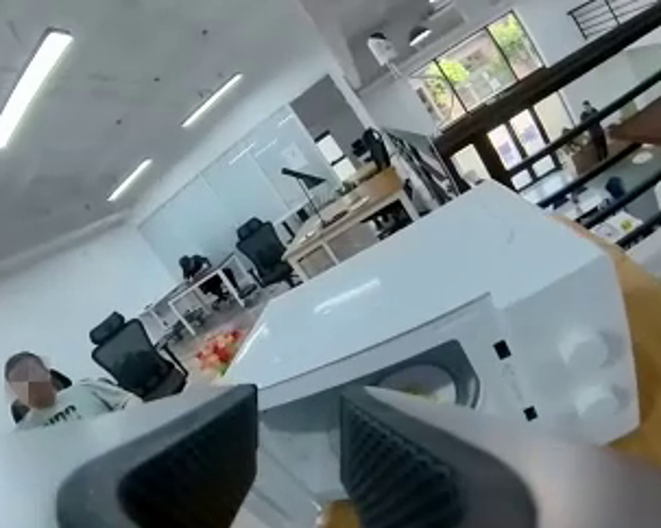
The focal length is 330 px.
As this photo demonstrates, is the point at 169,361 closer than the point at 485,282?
No

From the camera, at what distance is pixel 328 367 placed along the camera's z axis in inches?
13.06

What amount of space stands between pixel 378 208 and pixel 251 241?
2.067m

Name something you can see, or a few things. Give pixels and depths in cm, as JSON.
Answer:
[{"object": "plate", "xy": [433, 382], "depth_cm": 50.2}]

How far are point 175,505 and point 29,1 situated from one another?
3323 mm

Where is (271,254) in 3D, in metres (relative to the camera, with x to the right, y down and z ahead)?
(-0.684, -0.110, 3.775)

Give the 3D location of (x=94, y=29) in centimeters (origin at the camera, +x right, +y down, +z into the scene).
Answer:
(-219.4, -218.3, 217.3)

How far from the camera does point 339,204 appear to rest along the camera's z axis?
2.641 m

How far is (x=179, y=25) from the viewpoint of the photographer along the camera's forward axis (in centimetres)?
288.0

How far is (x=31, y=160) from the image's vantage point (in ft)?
10.161

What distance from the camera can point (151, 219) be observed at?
5617 millimetres

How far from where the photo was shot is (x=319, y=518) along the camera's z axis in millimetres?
422

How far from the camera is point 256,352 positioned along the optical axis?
454 millimetres

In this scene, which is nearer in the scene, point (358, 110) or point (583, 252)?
point (583, 252)

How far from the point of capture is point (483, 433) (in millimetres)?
72

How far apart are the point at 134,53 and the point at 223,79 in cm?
174.1

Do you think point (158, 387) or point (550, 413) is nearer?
point (550, 413)

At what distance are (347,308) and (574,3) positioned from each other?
21.604ft
